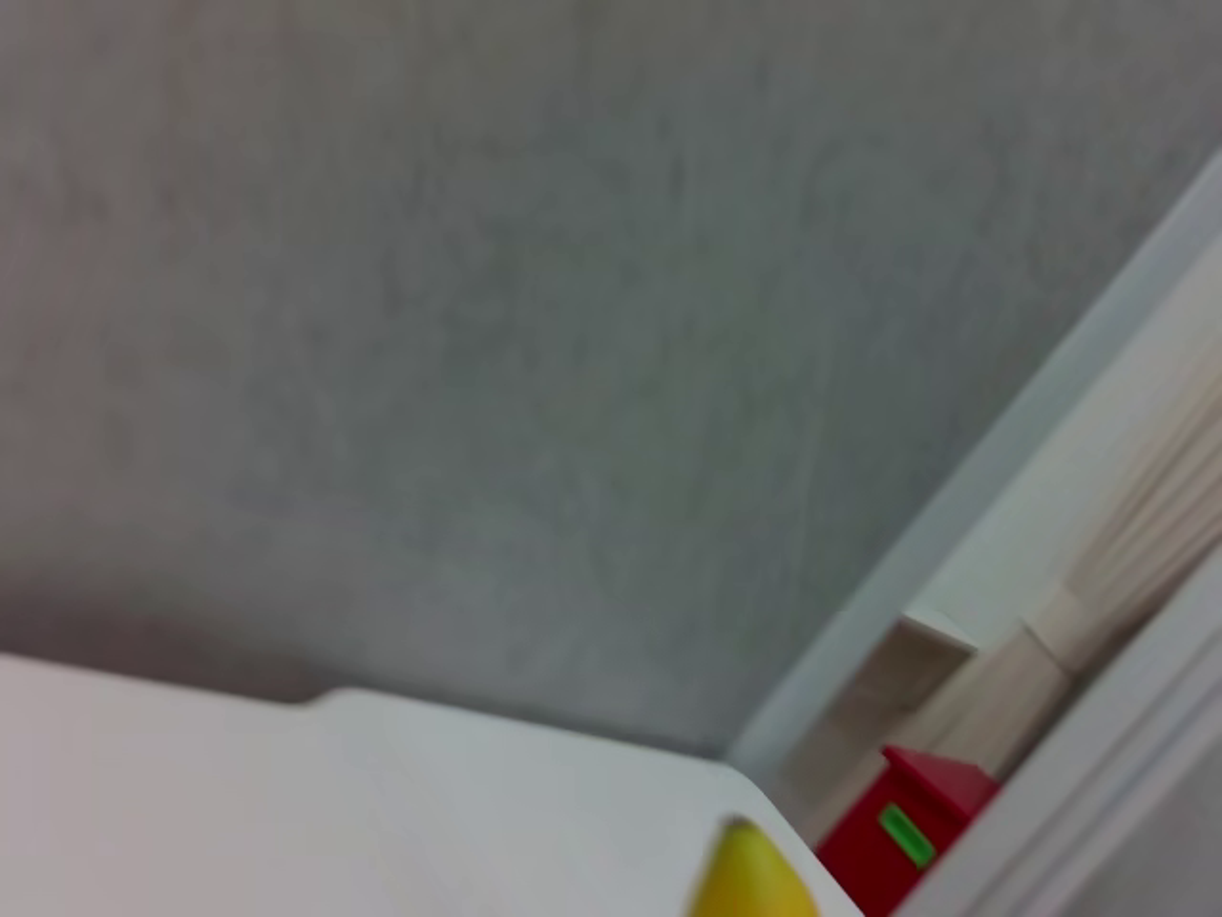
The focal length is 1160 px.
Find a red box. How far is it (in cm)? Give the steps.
Location: (896, 826)
Edges: (866, 793), (938, 855)
Size in pixels = √((938 - 866)² + (855 - 793)²) = 95 px
Physical size ≈ 9.9 cm
Distance = focal length · physical size / size in pixels = 1160 · 9.9 / 95 = 120.9 cm
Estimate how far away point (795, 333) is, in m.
0.603
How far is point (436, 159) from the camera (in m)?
0.457
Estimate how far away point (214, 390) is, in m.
0.466
